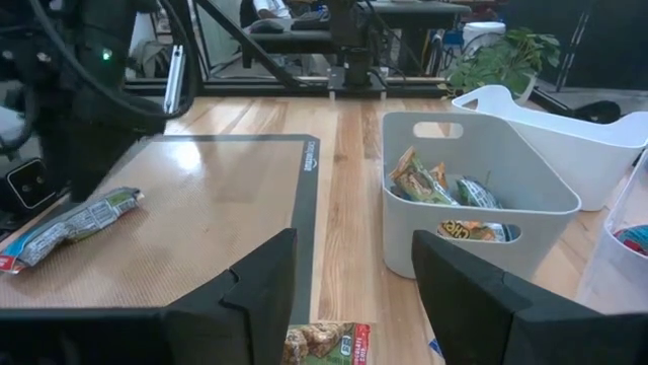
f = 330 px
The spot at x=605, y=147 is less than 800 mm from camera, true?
Yes.

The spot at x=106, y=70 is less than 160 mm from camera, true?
No.

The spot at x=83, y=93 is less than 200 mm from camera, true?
No.

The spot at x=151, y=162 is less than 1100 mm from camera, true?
Yes.

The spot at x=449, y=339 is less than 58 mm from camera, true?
No.

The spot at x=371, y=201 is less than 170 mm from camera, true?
No.

